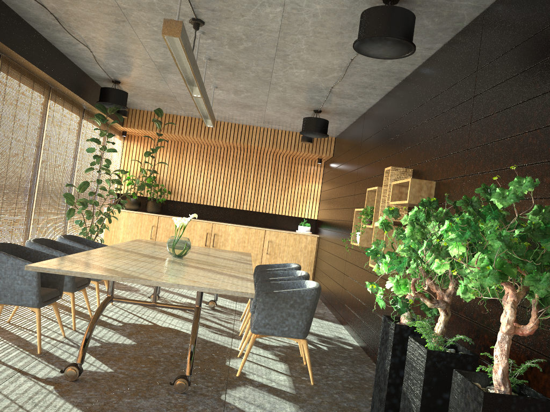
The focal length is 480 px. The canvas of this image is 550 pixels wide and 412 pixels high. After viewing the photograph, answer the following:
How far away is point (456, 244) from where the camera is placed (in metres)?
2.48

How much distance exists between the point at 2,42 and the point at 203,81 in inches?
90.1

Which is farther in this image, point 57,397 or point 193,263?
point 193,263

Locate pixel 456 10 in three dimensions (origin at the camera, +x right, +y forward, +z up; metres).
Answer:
(1.54, 4.04, 1.65)

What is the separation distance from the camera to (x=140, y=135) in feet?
37.0

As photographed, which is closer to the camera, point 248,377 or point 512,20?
point 512,20

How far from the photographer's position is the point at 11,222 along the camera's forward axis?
6495mm

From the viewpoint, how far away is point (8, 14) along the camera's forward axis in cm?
531

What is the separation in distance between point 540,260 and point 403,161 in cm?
333

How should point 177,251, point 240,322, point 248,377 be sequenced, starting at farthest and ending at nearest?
point 240,322
point 177,251
point 248,377

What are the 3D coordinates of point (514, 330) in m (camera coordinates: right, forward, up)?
(1.15, 2.29, -0.60)

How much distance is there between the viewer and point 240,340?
5858 mm

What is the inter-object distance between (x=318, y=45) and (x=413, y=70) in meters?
1.22

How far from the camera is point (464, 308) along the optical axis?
11.8ft

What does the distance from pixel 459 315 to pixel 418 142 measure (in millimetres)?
2113

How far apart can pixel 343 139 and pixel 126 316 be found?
546 centimetres

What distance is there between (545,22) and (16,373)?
4.72 metres

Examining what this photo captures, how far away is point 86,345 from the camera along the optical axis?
3.99 m

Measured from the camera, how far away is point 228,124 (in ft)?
34.9

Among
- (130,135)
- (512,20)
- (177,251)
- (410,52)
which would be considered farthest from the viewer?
(130,135)

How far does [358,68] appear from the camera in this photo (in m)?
5.81

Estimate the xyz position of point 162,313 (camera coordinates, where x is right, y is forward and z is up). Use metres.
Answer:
(-1.59, 6.73, -1.52)

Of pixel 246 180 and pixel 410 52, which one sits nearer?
pixel 410 52
